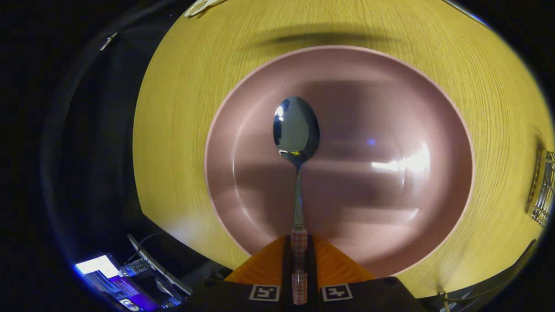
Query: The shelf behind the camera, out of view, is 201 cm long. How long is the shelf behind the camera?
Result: The shelf behind the camera is 201 cm long.
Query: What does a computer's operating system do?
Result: It manages the computer's hardware and lets other programs run.
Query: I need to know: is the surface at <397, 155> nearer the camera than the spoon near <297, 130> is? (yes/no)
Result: yes
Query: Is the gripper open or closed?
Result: Closed on a handle
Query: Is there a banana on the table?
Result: No, there is no banana on the table.
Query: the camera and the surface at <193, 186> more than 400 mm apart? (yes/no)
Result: no
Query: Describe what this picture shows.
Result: A gripper with orange fingers holds a metal spoon over a round pink dish on a light wooden table.
